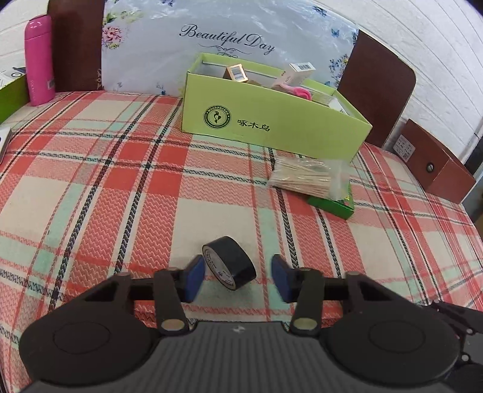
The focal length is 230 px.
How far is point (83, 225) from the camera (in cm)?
17.0
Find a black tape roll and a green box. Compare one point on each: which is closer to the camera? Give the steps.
Black tape roll: pixel (228, 262), depth ~ 14.5 cm
Green box: pixel (222, 108), depth ~ 27.2 cm
Comparison: 14.5 < 27.2
Closer to the camera: black tape roll
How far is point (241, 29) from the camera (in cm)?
31.1
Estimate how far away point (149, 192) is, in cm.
21.6
